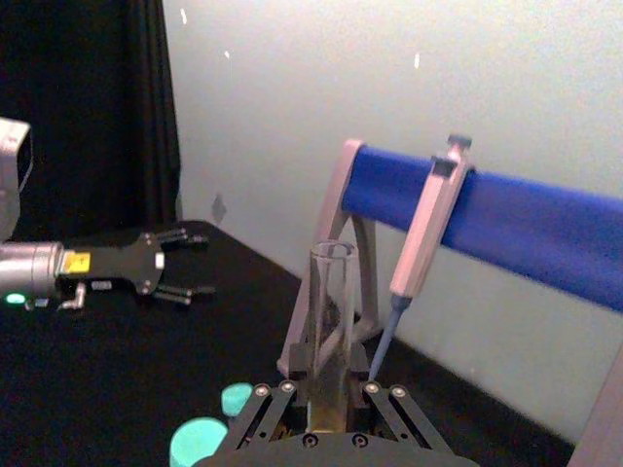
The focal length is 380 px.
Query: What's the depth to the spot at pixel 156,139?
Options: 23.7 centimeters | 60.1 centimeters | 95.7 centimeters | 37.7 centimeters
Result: 95.7 centimeters
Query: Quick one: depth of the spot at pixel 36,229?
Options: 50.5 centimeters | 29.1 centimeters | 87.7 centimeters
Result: 87.7 centimeters
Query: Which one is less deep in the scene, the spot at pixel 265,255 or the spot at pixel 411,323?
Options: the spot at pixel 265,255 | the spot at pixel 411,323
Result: the spot at pixel 411,323
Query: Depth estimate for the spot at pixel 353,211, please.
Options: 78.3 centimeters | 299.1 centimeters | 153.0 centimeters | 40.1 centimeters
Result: 40.1 centimeters
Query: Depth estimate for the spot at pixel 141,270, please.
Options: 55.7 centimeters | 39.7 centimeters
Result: 39.7 centimeters
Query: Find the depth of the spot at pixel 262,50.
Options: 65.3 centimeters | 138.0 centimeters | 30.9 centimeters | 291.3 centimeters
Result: 65.3 centimeters
